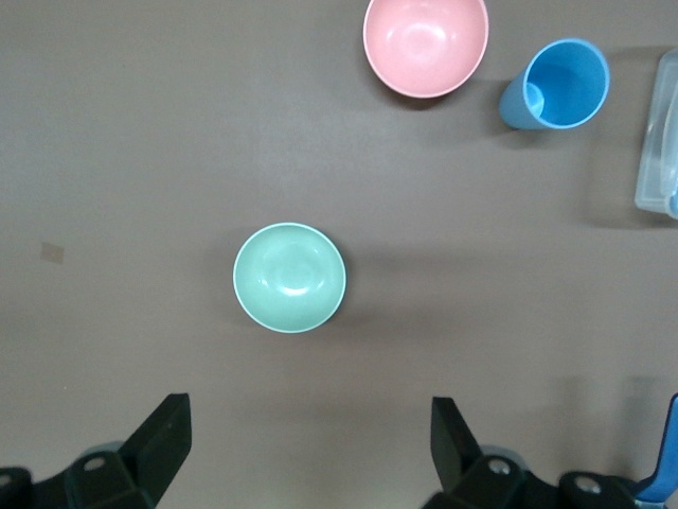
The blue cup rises 0.103 meters from the tabletop.
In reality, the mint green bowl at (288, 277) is 0.140 meters wide.
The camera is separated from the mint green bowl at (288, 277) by 0.542 meters.
